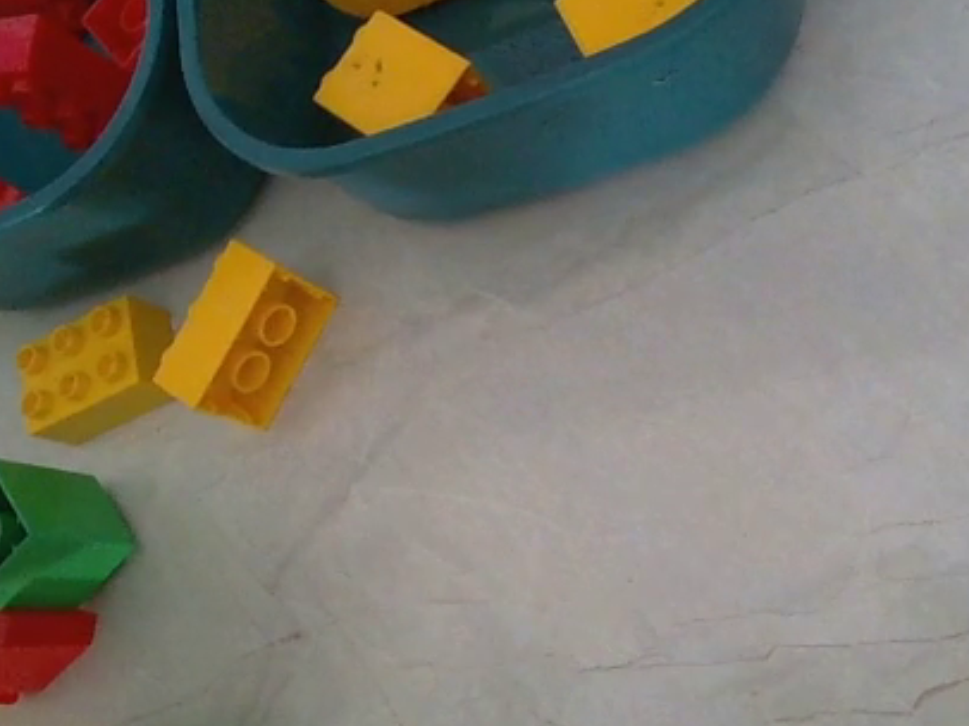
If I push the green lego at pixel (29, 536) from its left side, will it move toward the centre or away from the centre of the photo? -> toward the centre
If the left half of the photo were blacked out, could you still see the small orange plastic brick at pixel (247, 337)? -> no
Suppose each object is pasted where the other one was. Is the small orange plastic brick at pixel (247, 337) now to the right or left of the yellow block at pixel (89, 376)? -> left
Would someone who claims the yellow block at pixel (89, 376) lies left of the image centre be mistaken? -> no
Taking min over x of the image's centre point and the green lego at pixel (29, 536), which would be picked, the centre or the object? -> the object
